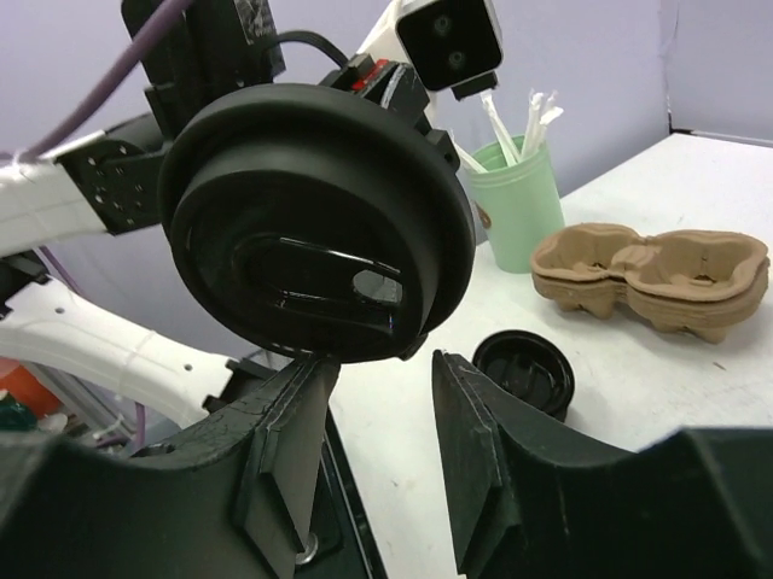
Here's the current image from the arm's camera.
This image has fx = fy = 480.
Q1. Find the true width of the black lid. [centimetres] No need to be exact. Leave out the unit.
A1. 8

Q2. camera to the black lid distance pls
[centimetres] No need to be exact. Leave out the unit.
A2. 11

